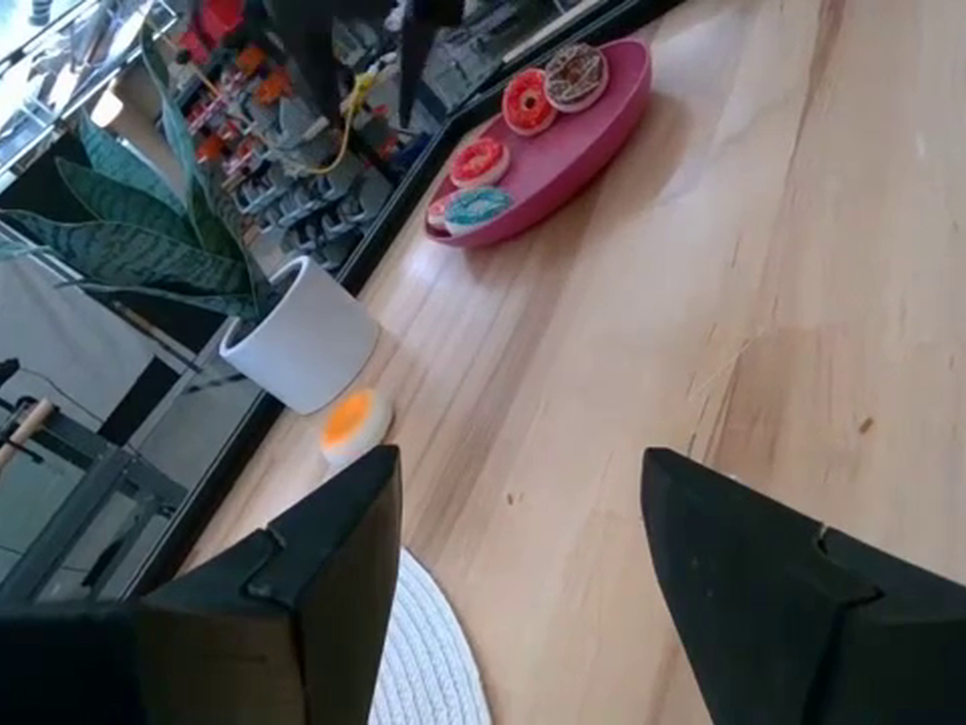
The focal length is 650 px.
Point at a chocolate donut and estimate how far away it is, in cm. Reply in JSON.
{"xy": [576, 79], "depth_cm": 48.0}
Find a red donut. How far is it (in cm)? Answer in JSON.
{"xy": [526, 101], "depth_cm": 51.9}
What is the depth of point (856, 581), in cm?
6.2
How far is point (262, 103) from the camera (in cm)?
271.2
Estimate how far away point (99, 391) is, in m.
3.785
